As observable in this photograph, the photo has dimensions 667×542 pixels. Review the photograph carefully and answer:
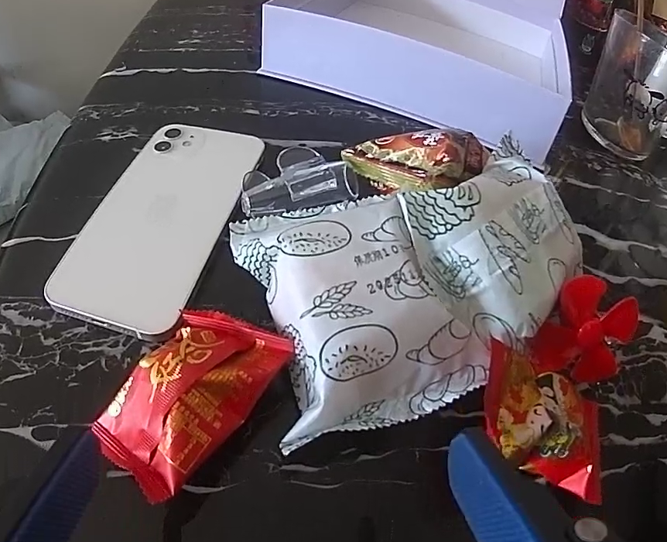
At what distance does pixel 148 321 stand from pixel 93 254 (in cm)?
5.1

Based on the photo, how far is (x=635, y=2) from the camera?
48.0 centimetres

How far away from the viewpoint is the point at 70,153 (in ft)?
0.874

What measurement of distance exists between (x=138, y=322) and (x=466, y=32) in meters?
0.451

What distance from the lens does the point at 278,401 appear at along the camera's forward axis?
183 mm

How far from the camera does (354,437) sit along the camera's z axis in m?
0.178

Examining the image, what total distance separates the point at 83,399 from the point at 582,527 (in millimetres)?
180

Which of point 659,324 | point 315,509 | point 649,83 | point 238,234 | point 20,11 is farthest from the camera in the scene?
point 20,11

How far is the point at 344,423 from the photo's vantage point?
162mm

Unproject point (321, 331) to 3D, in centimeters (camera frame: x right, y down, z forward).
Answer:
(-0.4, 2.1, 16.1)

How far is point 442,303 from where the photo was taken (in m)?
0.181

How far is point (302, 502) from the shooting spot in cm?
16.0

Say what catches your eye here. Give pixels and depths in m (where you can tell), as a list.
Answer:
- brown-green packet [416, 159]: 0.223 m
- open lavender box [416, 39]
- red propeller toy [590, 333]: 0.193 m
- red snack packet [192, 403]: 0.151 m
- white phone [157, 236]: 0.219 m

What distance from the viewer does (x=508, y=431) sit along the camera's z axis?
0.156 meters

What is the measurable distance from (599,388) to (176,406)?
19.5 cm

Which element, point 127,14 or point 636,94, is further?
point 127,14

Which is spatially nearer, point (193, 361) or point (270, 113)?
point (193, 361)

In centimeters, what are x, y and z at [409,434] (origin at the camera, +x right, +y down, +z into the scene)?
(3.2, 6.5, 18.2)
